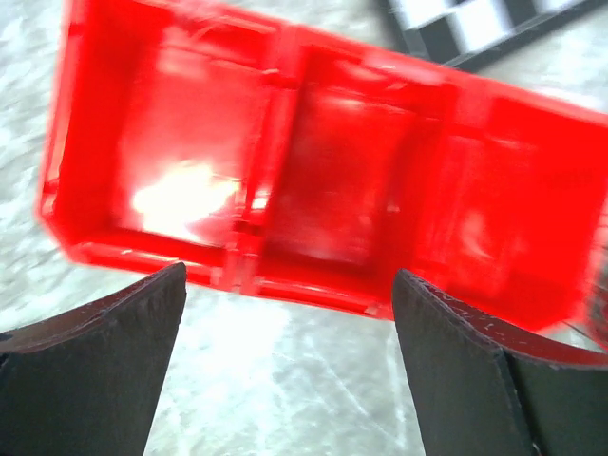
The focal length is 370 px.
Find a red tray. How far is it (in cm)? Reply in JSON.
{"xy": [298, 161], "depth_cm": 30.1}
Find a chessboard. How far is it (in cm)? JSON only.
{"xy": [465, 35], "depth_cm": 28.5}
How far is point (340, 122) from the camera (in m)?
0.299
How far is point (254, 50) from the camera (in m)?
0.247
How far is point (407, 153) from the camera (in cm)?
30.0
